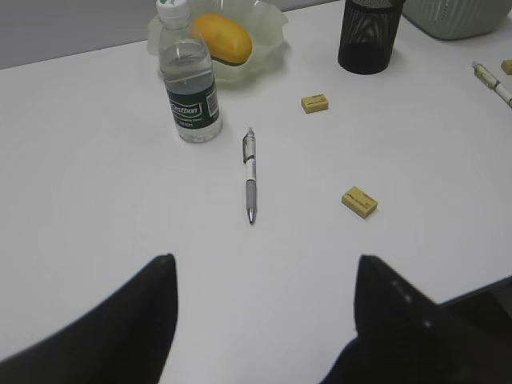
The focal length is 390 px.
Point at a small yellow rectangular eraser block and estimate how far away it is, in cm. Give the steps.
Location: (363, 204)
Opposite edges: (346, 192), (372, 211)
Size in pixels = sqrt((372 - 346)^2 + (211 - 192)^2) = 32 px
Real size ≈ 3.4 cm
Distance = focal length * real size / size in pixels = 390 * 3.4 / 32 = 41.4 cm
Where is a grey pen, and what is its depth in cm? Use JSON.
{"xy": [250, 140], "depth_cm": 49.4}
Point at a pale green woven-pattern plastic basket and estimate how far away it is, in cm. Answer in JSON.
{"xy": [445, 19], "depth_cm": 61.6}
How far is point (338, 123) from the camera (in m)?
0.522
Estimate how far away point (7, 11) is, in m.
0.577
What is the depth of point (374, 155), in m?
0.482
